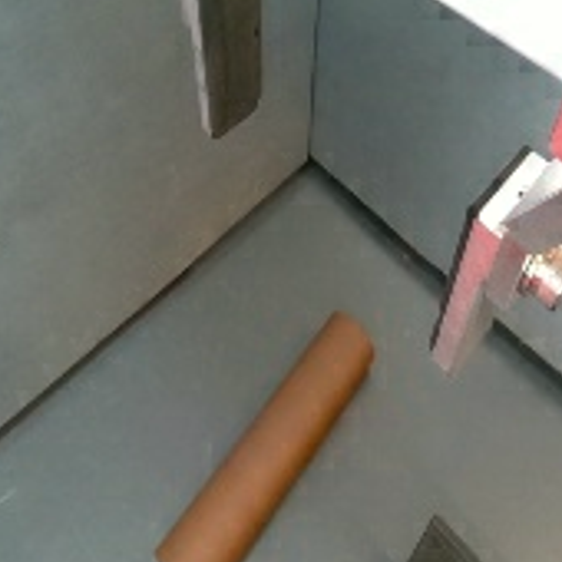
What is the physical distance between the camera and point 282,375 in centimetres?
32.7

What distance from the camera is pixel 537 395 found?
0.313 metres

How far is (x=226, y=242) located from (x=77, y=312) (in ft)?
0.360

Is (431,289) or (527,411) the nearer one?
(527,411)

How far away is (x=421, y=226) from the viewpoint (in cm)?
36.2

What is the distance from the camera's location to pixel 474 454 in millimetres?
296

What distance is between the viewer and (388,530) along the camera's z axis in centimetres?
27.7

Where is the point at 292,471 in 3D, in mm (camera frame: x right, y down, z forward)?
(7, 78, 281)

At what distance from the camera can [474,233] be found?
0.346ft

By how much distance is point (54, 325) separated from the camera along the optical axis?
322 mm

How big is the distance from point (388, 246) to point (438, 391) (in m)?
0.095

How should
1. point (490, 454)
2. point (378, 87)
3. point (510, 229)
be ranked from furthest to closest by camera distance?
point (378, 87) > point (490, 454) > point (510, 229)

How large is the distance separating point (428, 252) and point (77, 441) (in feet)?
0.805

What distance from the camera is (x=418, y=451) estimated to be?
299mm

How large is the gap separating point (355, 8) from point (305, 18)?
0.127 ft

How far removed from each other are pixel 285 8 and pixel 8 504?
315 millimetres

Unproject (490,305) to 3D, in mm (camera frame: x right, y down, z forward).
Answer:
(49, 4, 119)

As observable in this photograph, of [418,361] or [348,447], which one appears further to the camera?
[418,361]

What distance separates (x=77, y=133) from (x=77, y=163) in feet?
0.045

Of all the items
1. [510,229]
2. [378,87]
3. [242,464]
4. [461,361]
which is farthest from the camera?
[378,87]

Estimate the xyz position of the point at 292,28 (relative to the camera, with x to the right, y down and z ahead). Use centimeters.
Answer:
(0.9, -14.5, 40.3)

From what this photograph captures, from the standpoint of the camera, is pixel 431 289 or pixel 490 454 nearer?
pixel 490 454

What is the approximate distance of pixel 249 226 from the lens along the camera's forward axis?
0.391 m
